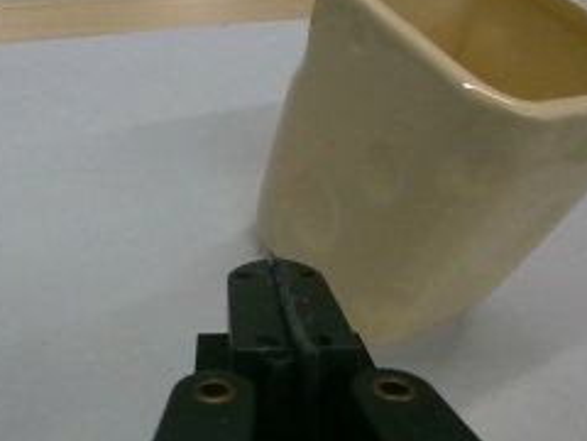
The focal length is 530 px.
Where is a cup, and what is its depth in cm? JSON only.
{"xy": [478, 91], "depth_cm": 12.7}
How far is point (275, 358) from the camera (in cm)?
7.6
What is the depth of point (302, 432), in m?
0.076
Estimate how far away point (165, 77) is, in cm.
30.1
